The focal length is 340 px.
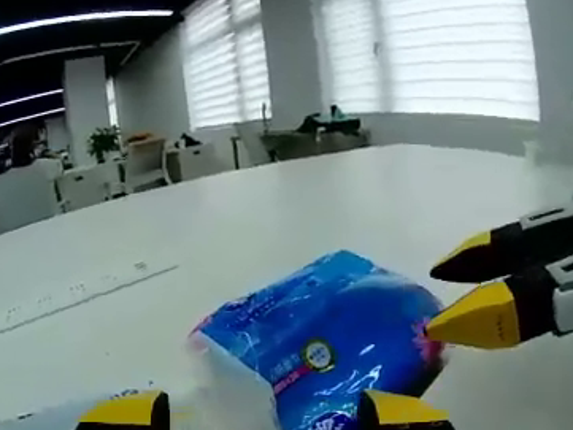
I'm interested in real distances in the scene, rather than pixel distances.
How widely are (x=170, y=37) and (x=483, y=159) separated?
5.071m

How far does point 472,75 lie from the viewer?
1.746 meters

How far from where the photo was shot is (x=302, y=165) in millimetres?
1125

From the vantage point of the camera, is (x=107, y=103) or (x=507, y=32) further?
(x=107, y=103)

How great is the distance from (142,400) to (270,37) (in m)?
3.483

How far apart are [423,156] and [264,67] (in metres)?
2.526

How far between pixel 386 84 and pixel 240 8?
2.187 metres

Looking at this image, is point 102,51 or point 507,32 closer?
point 507,32

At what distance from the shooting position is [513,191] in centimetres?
62.8

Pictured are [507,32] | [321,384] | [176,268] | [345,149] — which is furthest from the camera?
[345,149]

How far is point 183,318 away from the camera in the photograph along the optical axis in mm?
268

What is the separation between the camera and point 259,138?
2.870m

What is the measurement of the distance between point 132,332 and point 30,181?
4.199ft

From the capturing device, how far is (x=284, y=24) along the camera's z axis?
2.860 m

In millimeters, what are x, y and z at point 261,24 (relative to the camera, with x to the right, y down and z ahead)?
(-242, -1979, 3085)

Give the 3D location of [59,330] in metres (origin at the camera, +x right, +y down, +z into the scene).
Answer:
(-0.210, 0.103, 0.246)

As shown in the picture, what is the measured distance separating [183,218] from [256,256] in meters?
0.256

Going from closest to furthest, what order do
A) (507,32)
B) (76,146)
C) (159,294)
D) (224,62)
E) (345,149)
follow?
1. (159,294)
2. (507,32)
3. (345,149)
4. (224,62)
5. (76,146)

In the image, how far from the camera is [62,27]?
357.3cm

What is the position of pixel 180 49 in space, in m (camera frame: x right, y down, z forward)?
(-1.562, -2.513, 4.463)

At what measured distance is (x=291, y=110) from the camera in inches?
120.21

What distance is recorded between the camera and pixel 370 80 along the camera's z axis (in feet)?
7.694

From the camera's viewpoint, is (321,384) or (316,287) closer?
(321,384)
